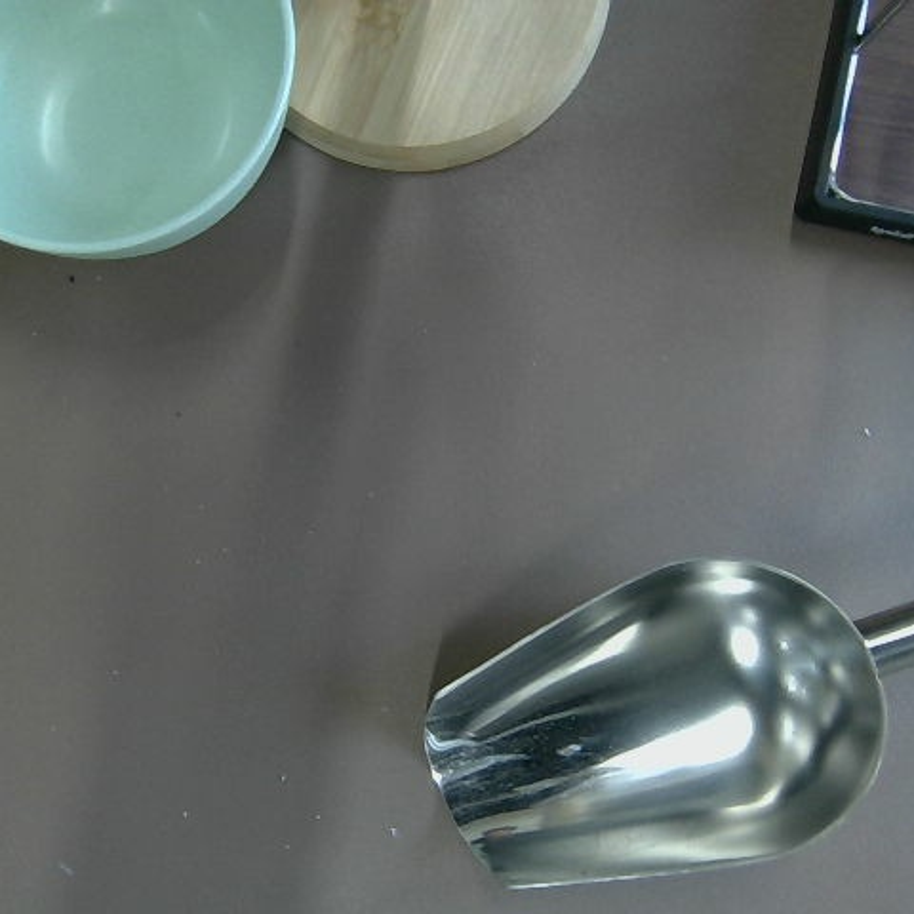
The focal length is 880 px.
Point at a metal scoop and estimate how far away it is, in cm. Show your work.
Location: (661, 724)
Endpoints: (710, 561), (749, 861)
Span in the image = √((749 − 710)² + (861 − 561)²) = 303 px
Physical span ≈ 9.9 cm
Distance from the camera = focal length × physical span / span in the image = 880 × 9.9 / 303 = 28.8 cm
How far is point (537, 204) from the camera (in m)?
0.332
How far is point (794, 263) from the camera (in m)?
0.329
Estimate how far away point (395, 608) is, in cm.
32.2
